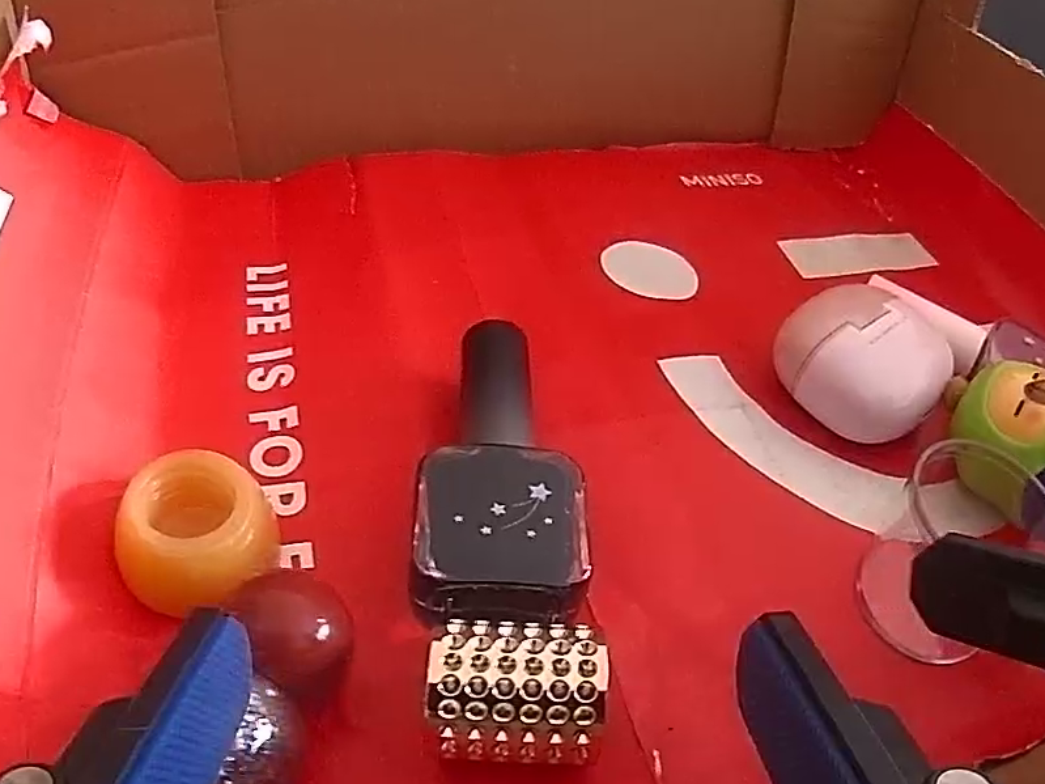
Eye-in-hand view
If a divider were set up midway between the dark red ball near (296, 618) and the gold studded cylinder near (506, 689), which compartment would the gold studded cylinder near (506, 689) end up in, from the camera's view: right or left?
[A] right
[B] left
A

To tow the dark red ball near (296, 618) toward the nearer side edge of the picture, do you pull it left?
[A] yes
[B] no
A

